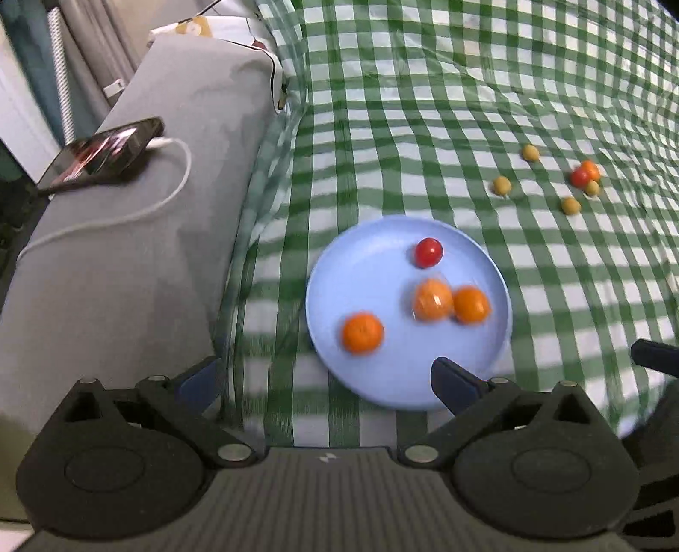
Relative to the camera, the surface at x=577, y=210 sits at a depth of 34.7 centimetres.
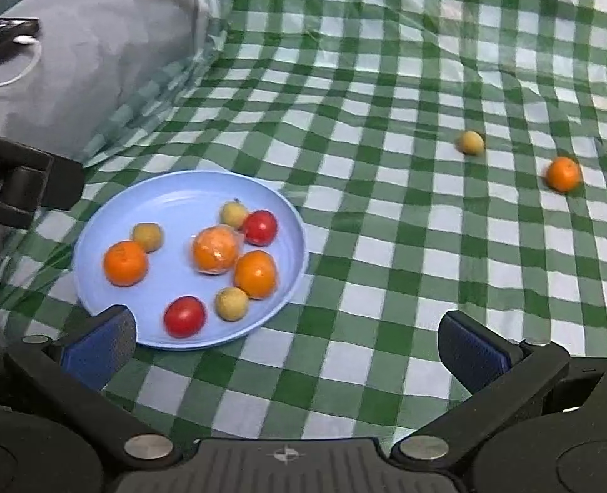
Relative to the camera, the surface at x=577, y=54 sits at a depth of 57.9 centimetres.
